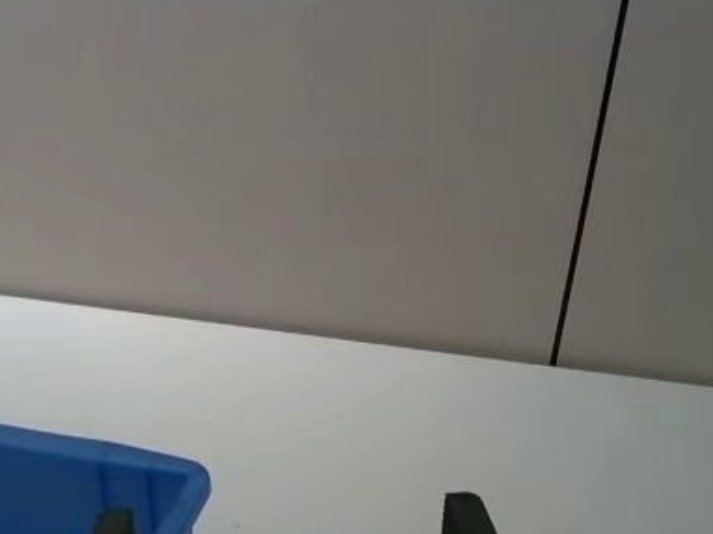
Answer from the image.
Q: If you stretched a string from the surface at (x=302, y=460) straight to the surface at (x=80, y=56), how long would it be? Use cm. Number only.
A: 32.1
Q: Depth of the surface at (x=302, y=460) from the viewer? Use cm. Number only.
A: 43.0
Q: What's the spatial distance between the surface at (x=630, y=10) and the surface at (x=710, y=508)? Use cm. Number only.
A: 28.4
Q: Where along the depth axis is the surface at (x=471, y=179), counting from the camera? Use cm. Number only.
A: 50.4
